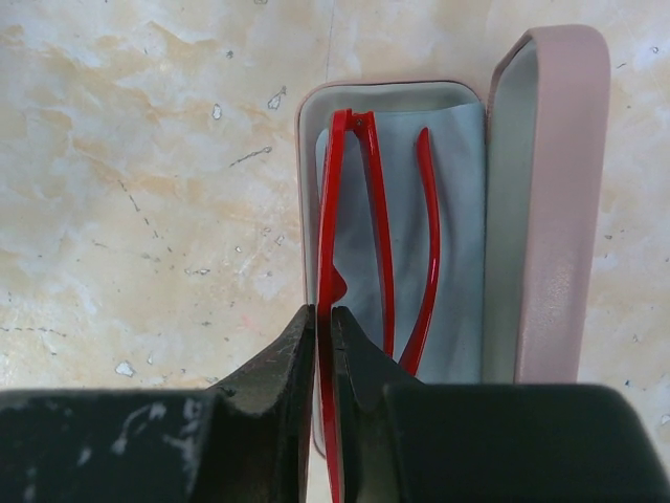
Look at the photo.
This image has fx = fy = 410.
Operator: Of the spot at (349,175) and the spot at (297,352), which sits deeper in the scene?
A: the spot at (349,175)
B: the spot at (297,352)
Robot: A
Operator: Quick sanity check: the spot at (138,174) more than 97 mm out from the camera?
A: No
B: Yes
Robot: B
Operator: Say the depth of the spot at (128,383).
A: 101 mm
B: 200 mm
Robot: B
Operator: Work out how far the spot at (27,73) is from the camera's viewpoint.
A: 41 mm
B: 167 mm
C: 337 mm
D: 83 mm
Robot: B
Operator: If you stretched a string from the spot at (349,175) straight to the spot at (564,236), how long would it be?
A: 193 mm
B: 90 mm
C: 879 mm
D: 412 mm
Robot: B
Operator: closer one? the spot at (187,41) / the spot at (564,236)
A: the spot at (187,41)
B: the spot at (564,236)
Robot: B
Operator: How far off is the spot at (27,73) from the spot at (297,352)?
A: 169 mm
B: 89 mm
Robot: A
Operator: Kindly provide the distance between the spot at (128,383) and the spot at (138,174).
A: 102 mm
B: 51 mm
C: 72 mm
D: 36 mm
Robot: A
